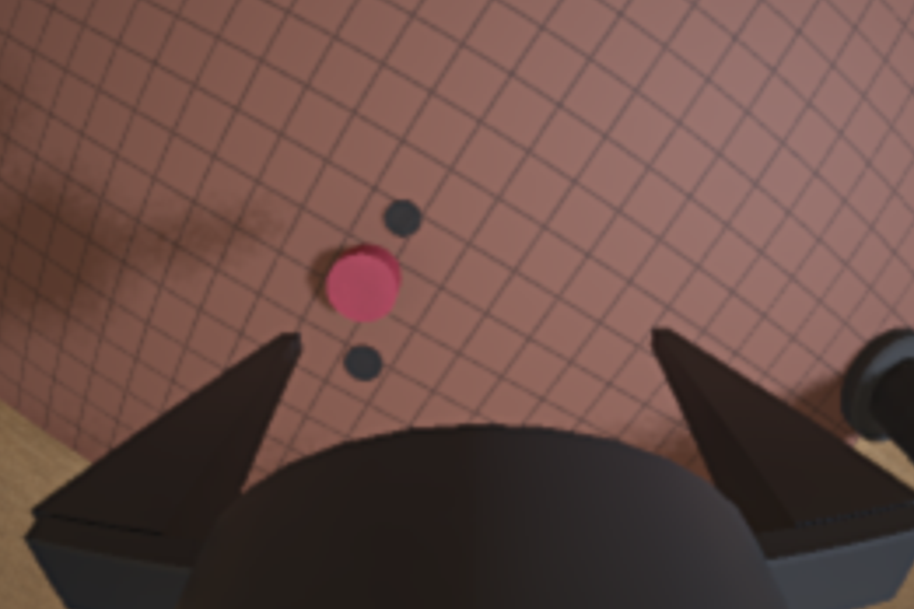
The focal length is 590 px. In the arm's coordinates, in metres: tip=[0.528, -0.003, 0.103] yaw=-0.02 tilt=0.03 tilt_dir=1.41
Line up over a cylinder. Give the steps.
Cylinder: pixel (365, 281)
Going straight down, the gripper lands at: (473, 190)
Error right in the image ≈ -0.058 m
Error up in the image ≈ -0.045 m
Image right, in the arm's axes = (cos(yaw), sin(yaw)) = (cos(-0.02), sin(-0.02)) = (1.000, -0.020)
Image up, in the arm's axes = (-sin(yaw), cos(yaw)) = (0.020, 1.000)
Move = error right × image right + error up × image up = -0.058 × (1.000, -0.020) + (-0.045) × (0.020, 1.000) = (-0.059, -0.044) m
New position = tip + move = (0.528, -0.003) + (-0.059, -0.044) = (0.469, -0.047) m
Length of the move = √((-0.059)² + (-0.044)²) = 0.074 m
Lined up already (within 0.02 m)? 0.074 ≥ 0.02, so no
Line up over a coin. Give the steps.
Coin: pixel (404, 218)
Going straight down, the gripper lands at: (473, 190)
Error right in the image ≈ -0.038 m
Error up in the image ≈ -0.015 m
Image right, in the arm's axes = (cos(yaw), sin(yaw)) = (cos(-0.02), sin(-0.02)) = (1.000, -0.020)
Image up, in the arm's axes = (-sin(yaw), cos(yaw)) = (0.020, 1.000)
Move = error right × image right + error up × image up = -0.038 × (1.000, -0.020) + (-0.015) × (0.020, 1.000) = (-0.038, -0.014) m
New position = tip + move = (0.528, -0.003) + (-0.038, -0.014) = (0.490, -0.017) m
Length of the move = √((-0.038)² + (-0.014)²) = 0.040 m
Lined up already (within 0.02 m)? 0.040 ≥ 0.02, so no
